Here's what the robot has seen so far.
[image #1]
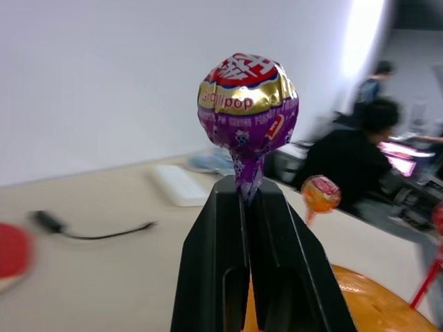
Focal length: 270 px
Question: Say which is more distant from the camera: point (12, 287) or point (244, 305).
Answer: point (12, 287)

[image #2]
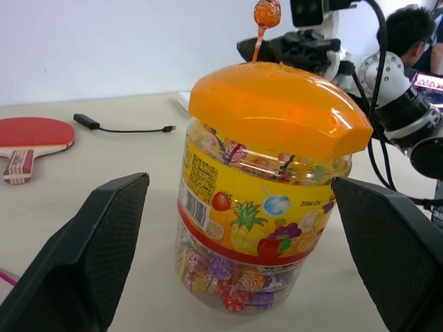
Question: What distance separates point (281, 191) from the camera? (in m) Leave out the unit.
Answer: 0.173

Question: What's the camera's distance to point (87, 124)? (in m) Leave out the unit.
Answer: 0.539

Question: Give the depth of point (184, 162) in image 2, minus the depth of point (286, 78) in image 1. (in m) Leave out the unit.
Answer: 0.132

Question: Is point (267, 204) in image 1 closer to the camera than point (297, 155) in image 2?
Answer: Yes

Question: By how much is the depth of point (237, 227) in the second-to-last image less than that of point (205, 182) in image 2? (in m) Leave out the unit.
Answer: 0.124

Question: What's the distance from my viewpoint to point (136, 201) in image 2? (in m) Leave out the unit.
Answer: 0.090

